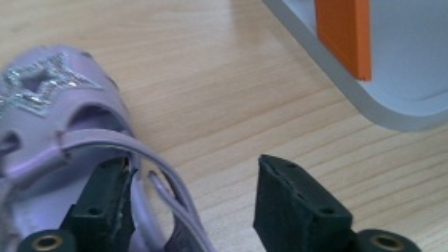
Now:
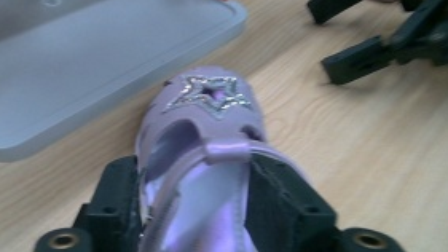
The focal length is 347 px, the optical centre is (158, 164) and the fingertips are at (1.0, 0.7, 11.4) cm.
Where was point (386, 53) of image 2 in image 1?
out of view
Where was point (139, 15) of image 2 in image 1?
out of view
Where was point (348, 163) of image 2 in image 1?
out of view
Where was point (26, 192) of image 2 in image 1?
[430, 173]
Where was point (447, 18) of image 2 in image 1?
out of view
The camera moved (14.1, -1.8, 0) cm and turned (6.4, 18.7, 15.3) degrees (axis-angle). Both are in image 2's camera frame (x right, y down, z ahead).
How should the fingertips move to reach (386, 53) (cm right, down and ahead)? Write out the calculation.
Same point in image 1: out of view, so can't triangulate
Depth: about 22.9 cm
Right of the camera: about 15.2 cm
Down from the camera: about -7.4 cm
Offset = (right, down, depth) - fingertips = (15.2, -7.4, 22.9) - (1.0, 0.7, 11.4) = (14.2, -8.1, 11.5) cm
Is that point where the fingertips would close? no
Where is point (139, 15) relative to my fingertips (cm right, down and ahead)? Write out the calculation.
Same point in image 1: out of view, so can't triangulate
Depth: about 28.8 cm
Right of the camera = (x - centre x) * depth / focal length = (139 - 158) * 28.8 / 347 = -1.6 cm
Down from the camera = (y - centre y) * depth / focal length = (15 - 164) * 28.8 / 347 = -12.4 cm
Offset = (right, down, depth) - fingertips = (-1.6, -12.4, 28.8) - (1.0, 0.7, 11.4) = (-2.6, -13.1, 17.4) cm
Is that point where the fingertips would close? no
